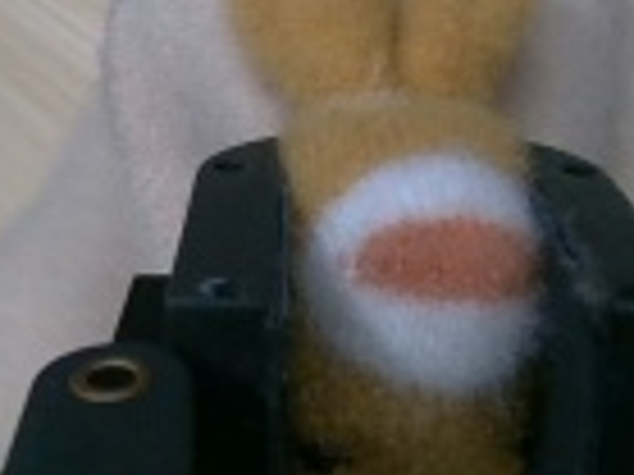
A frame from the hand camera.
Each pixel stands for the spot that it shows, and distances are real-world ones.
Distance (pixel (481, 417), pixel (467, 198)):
2 cm
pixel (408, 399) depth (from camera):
8 cm
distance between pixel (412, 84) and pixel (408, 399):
3 cm
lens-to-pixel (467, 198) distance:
8 cm
